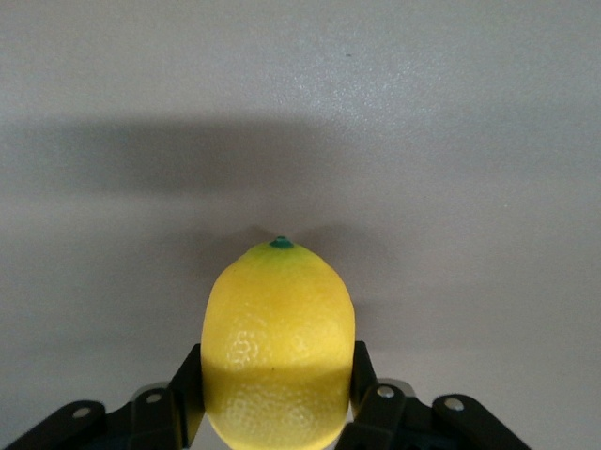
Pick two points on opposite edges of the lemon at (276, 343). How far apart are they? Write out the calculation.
True size ≈ 5.8 cm
Opposite edges: (201, 343), (353, 343)
Apparent size = 353 − 201 = 152 px
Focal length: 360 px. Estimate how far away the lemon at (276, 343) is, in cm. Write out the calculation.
Depth = focal length × true size / apparent size = 360 × 5.8 / 152 = 13.7 cm
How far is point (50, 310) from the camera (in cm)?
17.1
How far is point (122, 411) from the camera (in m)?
0.114
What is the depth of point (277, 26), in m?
0.143
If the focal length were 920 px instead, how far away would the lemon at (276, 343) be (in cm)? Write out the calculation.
Depth = focal length × true size / apparent size = 920 × 5.8 / 152 = 35.1 cm
